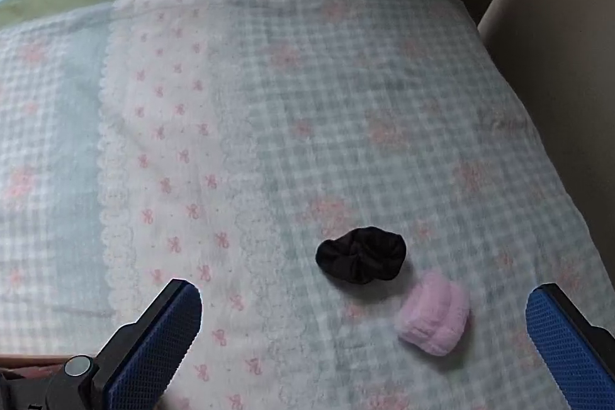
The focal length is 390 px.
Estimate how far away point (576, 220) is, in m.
0.425
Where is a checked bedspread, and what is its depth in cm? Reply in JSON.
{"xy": [302, 104], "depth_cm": 42.9}
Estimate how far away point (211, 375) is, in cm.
28.9
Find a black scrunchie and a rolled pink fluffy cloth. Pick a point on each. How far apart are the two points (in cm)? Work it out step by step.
Black scrunchie: at (361, 254), depth ~ 32.6 cm
Rolled pink fluffy cloth: at (434, 322), depth ~ 30.3 cm
Difference across the image ~ 8.1 cm
Depth difference = 32.6 - 30.3 = 2.3 cm
Straight-line distance = sqrt(difference across the image**2 + depth difference**2) = sqrt(8.1**2 + 2.3**2) = 8.4 cm
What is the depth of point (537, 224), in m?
0.424
